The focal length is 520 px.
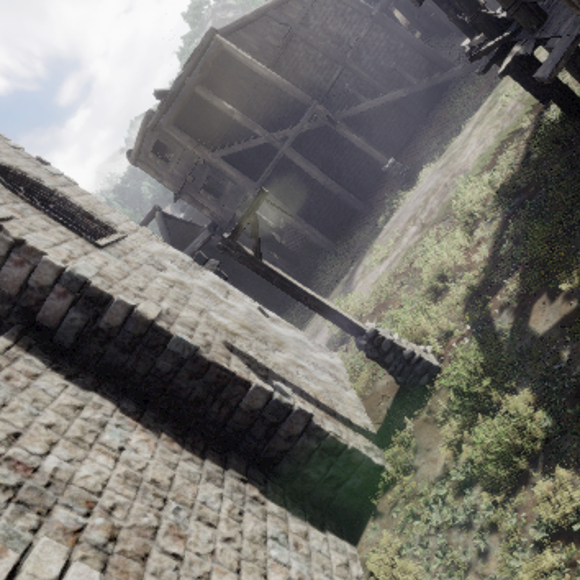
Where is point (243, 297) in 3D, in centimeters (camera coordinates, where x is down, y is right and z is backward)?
(17, -129, -1466)

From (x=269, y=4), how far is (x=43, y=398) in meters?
22.5

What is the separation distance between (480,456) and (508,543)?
1.49 meters

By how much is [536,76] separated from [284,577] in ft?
28.9

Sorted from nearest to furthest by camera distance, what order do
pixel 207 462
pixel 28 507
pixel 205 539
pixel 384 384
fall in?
pixel 28 507 < pixel 205 539 < pixel 207 462 < pixel 384 384

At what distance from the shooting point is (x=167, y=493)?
7508 millimetres

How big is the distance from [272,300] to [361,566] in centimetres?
1971

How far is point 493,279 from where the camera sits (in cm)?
1151

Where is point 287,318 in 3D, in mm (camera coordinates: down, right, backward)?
(1268, -91, -24265)

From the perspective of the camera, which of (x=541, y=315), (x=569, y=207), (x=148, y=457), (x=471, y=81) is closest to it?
(x=148, y=457)

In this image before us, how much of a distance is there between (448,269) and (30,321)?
9548mm

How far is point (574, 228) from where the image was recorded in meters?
10.0

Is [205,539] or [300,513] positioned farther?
[300,513]

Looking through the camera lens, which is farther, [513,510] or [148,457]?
[148,457]

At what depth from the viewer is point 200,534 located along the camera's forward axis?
7190 millimetres

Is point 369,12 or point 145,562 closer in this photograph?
point 145,562

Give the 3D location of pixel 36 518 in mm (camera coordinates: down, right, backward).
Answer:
(2457, -2733, -5802)

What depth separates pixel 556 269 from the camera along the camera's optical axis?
9.78 m

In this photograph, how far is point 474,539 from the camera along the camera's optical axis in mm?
7605

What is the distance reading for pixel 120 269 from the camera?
10375mm

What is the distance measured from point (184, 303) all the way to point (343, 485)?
474cm

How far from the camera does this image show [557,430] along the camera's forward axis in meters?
7.51

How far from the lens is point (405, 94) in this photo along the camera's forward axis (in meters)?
23.0
